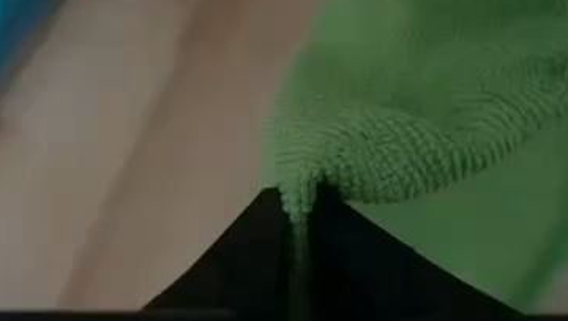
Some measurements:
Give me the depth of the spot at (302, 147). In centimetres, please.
approx. 10.8 cm

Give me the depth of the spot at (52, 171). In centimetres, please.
approx. 24.1 cm

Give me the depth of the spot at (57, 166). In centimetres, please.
approx. 24.1 cm

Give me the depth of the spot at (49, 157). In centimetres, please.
approx. 24.2 cm

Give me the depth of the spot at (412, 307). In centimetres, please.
approx. 6.2 cm

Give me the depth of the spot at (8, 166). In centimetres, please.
approx. 24.5 cm

